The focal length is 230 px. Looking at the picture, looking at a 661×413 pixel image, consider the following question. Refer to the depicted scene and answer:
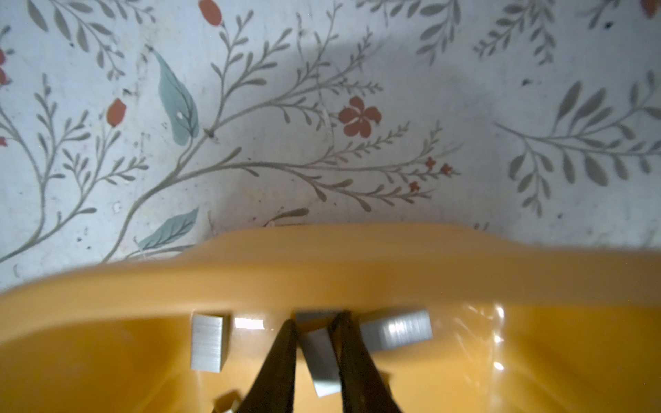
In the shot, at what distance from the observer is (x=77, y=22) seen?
8.5 cm

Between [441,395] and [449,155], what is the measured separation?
9.6 cm

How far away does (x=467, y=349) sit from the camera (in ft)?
0.317

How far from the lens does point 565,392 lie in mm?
79

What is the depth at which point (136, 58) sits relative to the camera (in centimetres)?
8.6

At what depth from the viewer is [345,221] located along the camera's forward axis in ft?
0.309

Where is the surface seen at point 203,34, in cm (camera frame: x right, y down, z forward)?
(-4.2, -5.7, 8.5)

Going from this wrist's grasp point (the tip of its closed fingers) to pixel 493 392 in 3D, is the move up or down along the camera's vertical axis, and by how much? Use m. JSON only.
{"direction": "down", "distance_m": 0.026}

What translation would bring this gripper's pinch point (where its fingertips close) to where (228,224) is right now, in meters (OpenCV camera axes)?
(-0.036, -0.042, 0.001)

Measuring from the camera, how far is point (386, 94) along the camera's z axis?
0.087 metres

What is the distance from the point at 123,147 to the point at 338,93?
0.086 m

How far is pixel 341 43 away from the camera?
3.33 inches

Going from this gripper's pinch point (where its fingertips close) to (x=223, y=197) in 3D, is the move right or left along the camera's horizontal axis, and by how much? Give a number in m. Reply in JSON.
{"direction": "left", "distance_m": 0.037}

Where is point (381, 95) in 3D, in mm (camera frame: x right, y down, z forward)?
(24, -37, 87)

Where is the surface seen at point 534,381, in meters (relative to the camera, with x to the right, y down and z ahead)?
(0.082, 0.064, 0.088)

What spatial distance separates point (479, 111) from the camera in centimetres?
8.7

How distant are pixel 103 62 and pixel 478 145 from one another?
144 millimetres

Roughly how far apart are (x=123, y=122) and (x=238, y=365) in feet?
0.339

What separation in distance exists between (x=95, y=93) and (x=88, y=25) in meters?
0.022

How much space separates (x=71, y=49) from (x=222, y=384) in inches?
5.40

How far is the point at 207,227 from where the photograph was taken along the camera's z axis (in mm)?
95

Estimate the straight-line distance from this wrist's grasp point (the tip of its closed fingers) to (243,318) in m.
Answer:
0.030
